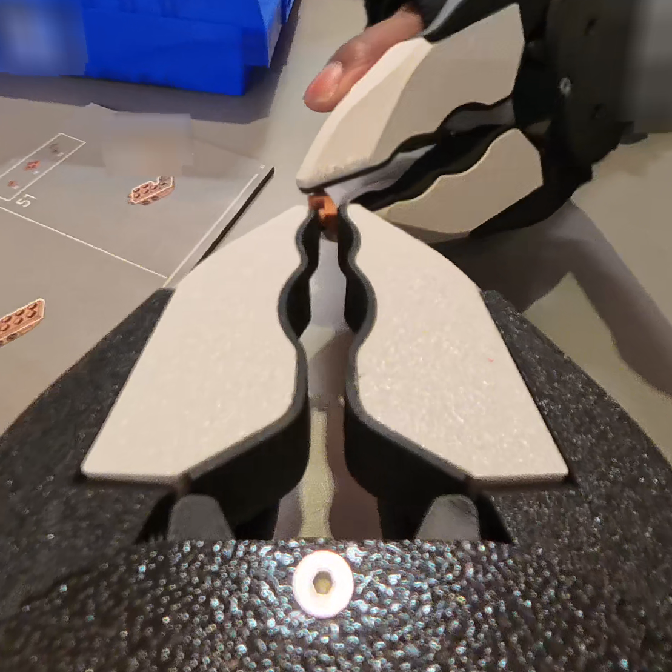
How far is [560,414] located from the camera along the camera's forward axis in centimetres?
7.4

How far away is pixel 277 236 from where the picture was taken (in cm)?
10.8

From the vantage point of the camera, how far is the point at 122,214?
0.237 metres

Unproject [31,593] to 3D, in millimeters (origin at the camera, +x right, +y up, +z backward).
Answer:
(-32, -26, -57)

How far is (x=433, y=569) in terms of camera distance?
5.5 centimetres

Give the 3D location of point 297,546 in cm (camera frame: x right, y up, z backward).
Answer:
(-0.4, -2.2, -5.7)

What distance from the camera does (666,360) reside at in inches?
8.93

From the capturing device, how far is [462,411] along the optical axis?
0.245 ft

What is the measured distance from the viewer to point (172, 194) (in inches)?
9.74

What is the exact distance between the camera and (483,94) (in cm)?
14.7

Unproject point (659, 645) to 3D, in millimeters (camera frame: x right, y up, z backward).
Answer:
(30, -28, -51)

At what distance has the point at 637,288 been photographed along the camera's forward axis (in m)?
0.248
